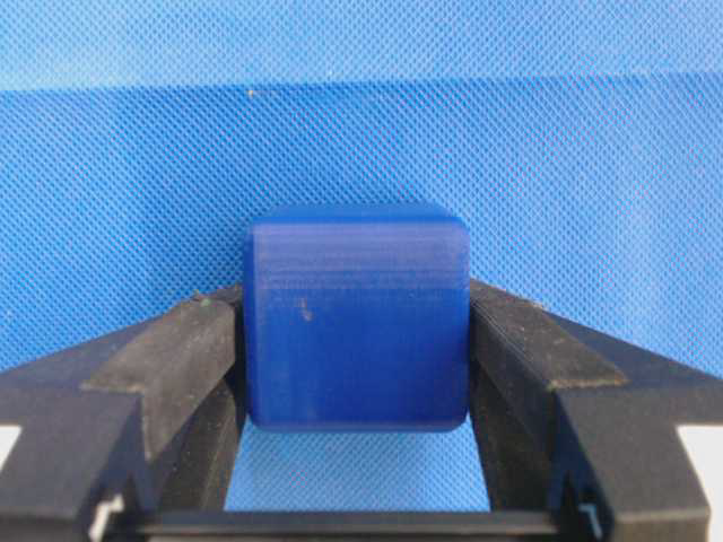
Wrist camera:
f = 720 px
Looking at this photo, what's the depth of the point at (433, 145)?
I'd estimate 0.16 meters.
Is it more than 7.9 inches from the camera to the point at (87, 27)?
No
